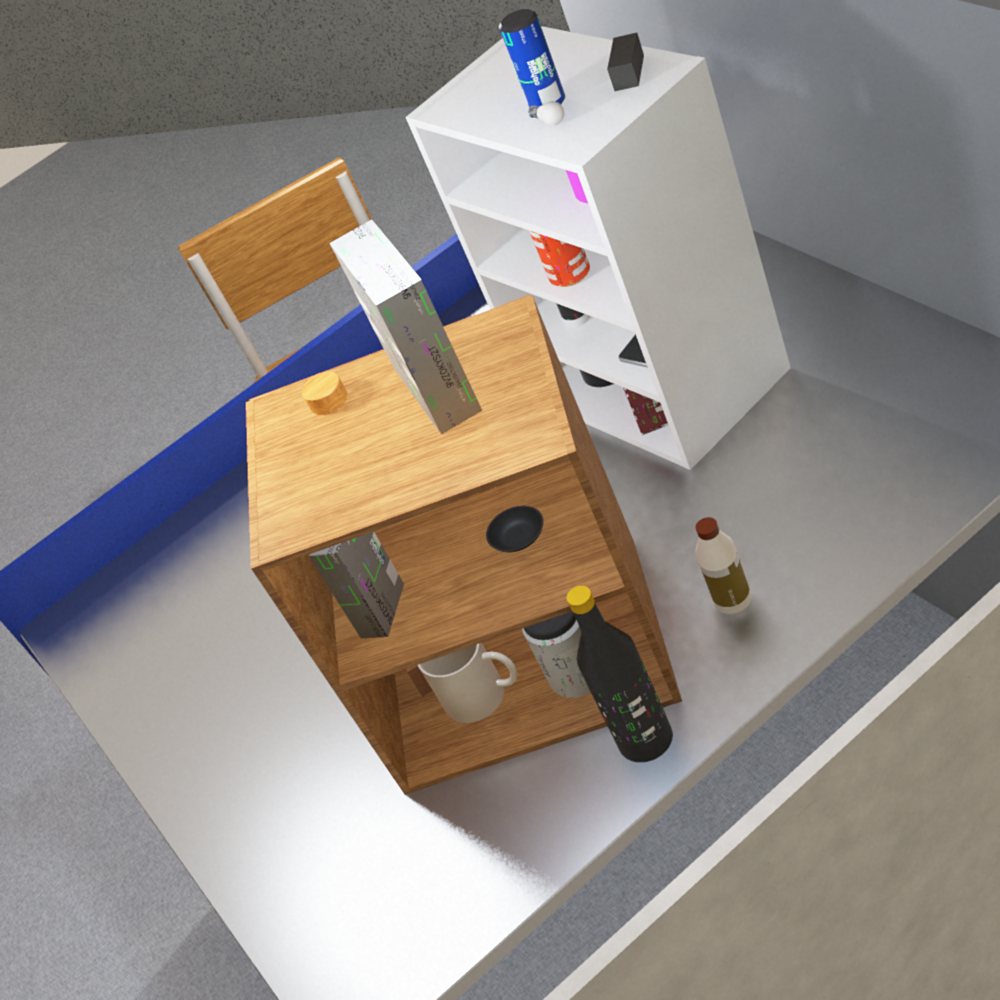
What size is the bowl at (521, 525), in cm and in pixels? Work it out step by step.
True size ~ 7.9 cm
Edge pixels: (488, 542), (541, 516)
Size in the image = sqrt((541 - 488)**2 + (542 - 516)**2) = 59 px
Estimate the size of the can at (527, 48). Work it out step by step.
True size ~ 12.7 cm
Edge pixels: (514, 11), (546, 102)
Size in the image = sqrt((546 - 514)**2 + (102 - 11)**2) = 96 px
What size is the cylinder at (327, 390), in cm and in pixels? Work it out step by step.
True size ~ 5.0 cm
Edge pixels: (307, 402), (342, 383)
Size in the image = sqrt((342 - 307)**2 + (402 - 383)**2) = 40 px
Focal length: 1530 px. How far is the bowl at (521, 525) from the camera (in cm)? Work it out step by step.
Depth = focal length * true size / size in the image = 1530 * 7.9 / 59 = 204.9 cm
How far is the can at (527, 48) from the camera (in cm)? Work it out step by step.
Depth = focal length * true size / size in the image = 1530 * 12.7 / 96 = 202.4 cm
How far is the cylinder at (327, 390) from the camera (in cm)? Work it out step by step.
Depth = focal length * true size / size in the image = 1530 * 5.0 / 40 = 191.2 cm
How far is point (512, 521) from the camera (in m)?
2.027
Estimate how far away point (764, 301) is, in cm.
232.7
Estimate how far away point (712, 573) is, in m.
2.071
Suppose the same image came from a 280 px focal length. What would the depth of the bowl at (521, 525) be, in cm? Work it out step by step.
Depth = focal length * true size / size in the image = 280 * 7.9 / 59 = 37.5 cm
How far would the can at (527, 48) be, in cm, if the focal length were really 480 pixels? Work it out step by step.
Depth = focal length * true size / size in the image = 480 * 12.7 / 96 = 63.5 cm
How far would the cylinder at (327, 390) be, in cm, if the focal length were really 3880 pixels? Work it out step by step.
Depth = focal length * true size / size in the image = 3880 * 5.0 / 40 = 485.0 cm
